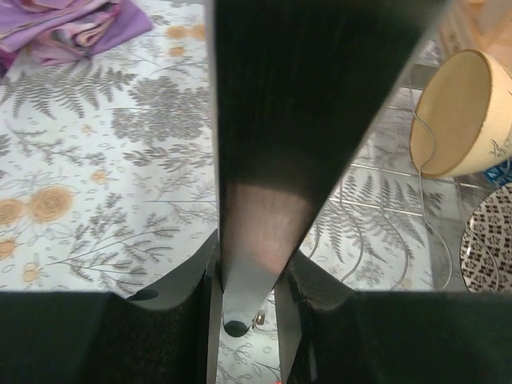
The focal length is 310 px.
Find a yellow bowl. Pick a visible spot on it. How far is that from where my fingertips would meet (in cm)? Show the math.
Where the fingertips would meet: pixel (249, 235), depth ≈ 14.9 cm
Yellow bowl: pixel (465, 104), depth ≈ 25.4 cm
Forward = object depth - fingertip depth = 25.4 - 14.9 = 10.5 cm
Right of the fingertips ≈ 17.5 cm
Down from the fingertips ≈ -9.5 cm
Total distance = sqrt(forward^2 + right^2 + down^2) = sqrt(10.5^2 + 17.5^2 + (-9.5)^2) = 22.5 cm
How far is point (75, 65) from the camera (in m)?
0.390
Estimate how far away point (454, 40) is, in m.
0.416
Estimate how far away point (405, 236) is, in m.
0.313
